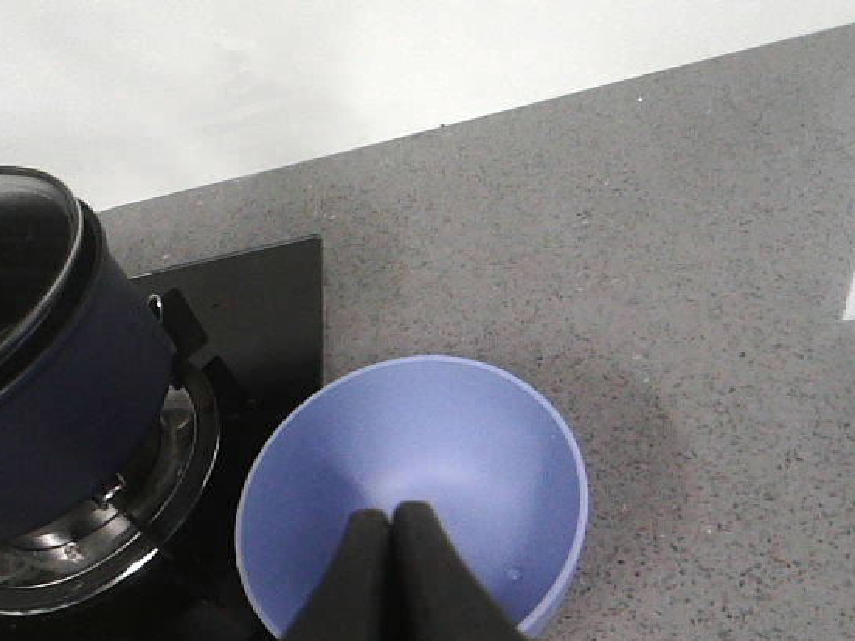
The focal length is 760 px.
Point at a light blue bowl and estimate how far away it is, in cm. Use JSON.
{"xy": [452, 433], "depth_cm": 39.6}
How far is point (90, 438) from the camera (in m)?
0.344
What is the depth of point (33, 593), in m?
0.402
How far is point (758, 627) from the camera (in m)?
0.322
